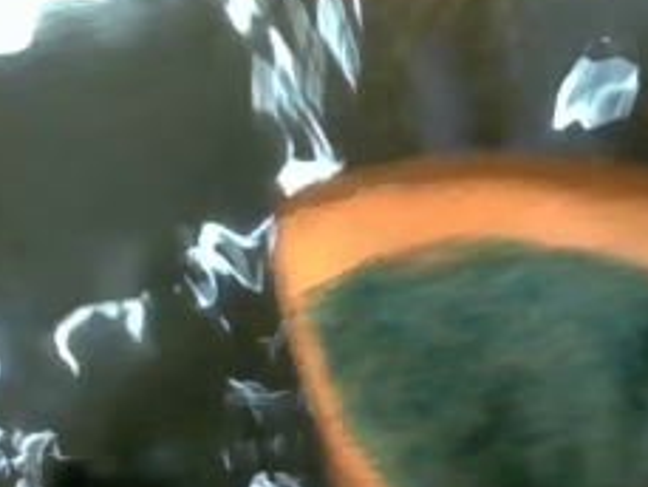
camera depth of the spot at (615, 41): 0.094 m
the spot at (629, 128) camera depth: 0.096 m
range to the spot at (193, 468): 0.104 m
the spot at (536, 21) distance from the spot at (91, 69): 0.046 m
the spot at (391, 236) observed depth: 0.089 m
